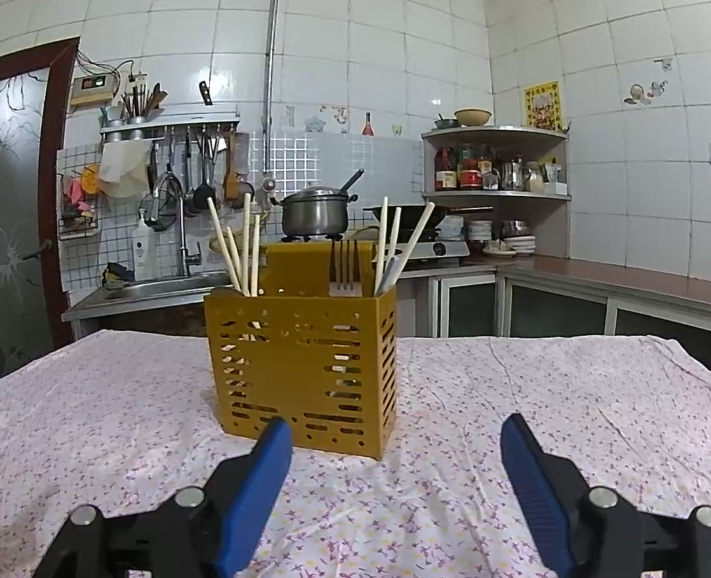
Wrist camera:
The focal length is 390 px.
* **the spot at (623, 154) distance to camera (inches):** 56
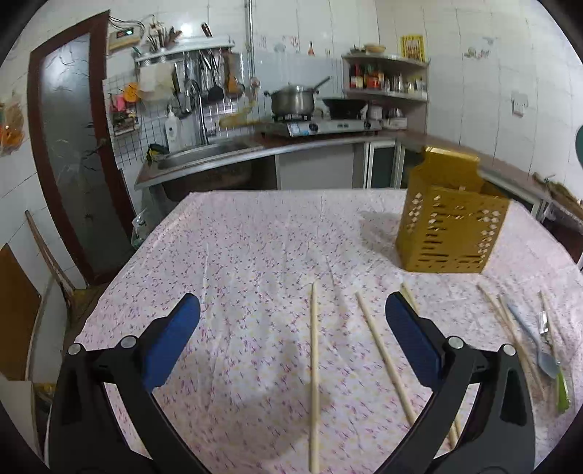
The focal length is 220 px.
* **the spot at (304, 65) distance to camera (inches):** 53
